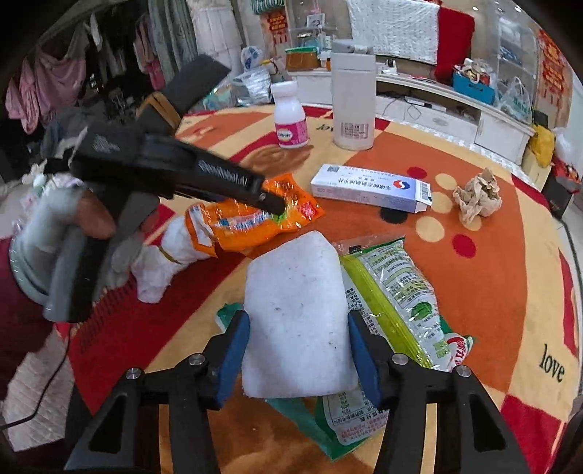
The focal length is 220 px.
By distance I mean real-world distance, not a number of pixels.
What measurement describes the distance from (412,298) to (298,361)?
0.071 m

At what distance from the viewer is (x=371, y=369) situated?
7.5 centimetres

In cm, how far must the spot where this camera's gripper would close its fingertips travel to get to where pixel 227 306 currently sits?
5.6

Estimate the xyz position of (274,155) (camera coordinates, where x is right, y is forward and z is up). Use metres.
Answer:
(-0.028, 0.314, 0.157)

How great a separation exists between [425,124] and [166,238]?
66.91 inches

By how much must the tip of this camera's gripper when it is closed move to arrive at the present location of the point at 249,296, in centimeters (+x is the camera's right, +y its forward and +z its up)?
(-2.8, 0.6, 1.3)

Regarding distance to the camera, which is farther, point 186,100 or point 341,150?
point 341,150

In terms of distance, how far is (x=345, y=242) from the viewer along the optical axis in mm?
177

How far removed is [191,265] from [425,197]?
234 millimetres

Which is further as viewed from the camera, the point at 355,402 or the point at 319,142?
the point at 319,142

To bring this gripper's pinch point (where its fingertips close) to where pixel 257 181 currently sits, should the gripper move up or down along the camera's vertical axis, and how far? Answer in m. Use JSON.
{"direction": "up", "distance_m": 0.086}

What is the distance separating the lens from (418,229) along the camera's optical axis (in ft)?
0.616

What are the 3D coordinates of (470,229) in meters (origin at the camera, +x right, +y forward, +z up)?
(0.186, 0.181, 0.032)

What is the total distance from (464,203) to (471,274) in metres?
0.079

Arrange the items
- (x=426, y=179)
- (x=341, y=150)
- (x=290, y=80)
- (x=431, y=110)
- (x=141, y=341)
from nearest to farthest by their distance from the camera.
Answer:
(x=141, y=341) < (x=426, y=179) < (x=341, y=150) < (x=431, y=110) < (x=290, y=80)

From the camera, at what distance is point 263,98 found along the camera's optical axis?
1700 mm

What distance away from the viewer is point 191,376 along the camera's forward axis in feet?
0.215

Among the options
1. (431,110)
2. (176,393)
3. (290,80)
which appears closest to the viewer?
(176,393)

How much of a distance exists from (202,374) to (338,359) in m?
0.060

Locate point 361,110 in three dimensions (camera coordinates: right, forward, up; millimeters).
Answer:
(93, 248, 203)

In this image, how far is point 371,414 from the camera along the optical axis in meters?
0.083

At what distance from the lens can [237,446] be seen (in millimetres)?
105

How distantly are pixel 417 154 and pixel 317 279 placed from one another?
29.2 cm

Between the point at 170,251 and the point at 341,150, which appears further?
the point at 341,150

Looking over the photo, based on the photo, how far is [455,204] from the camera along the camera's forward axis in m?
0.204

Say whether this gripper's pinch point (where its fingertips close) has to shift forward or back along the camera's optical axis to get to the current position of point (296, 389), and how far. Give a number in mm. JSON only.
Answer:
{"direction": "back", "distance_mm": 34}

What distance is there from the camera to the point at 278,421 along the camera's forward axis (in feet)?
0.378
